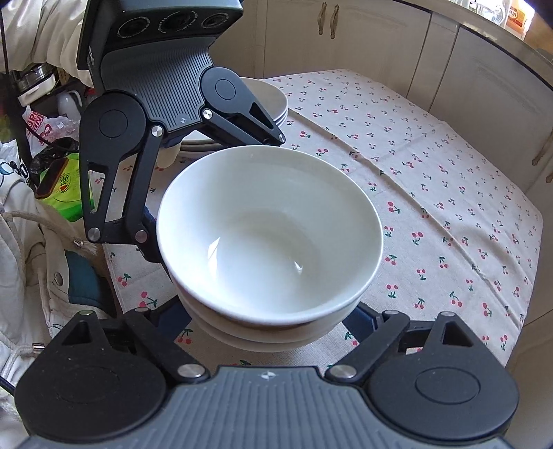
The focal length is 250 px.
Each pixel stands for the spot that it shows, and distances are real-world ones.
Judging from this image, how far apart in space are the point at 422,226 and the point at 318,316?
0.213 meters

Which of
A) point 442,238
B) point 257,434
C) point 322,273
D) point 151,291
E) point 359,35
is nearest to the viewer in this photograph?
point 257,434

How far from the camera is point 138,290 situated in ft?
0.602

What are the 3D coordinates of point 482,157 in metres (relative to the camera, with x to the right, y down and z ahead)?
(0.400, -0.148, 0.339)

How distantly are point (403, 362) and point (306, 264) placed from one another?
0.304 feet

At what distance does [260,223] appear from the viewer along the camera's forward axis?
0.515ft

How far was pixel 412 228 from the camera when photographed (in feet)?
0.767

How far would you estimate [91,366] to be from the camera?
49 millimetres

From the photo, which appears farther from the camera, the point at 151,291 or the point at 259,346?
the point at 151,291

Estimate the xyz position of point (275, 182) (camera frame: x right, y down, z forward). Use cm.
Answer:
(0.5, -3.2, 15.2)

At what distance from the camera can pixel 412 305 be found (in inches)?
7.31

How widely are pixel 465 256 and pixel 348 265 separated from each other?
194mm

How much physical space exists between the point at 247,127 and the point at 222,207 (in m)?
0.077

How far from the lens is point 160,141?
0.136 metres

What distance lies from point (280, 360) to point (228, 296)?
0.224 feet

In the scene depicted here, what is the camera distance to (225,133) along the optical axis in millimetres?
166

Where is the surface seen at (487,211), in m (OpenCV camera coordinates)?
(0.306, -0.035, 0.259)

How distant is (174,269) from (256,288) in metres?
0.055

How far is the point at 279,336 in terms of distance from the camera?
91 mm

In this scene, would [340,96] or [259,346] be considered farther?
[340,96]

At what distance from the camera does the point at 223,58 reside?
131.7cm

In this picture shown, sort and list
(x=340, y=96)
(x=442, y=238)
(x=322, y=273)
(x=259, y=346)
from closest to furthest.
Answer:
(x=259, y=346), (x=322, y=273), (x=442, y=238), (x=340, y=96)

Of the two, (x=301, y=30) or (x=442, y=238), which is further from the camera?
(x=301, y=30)
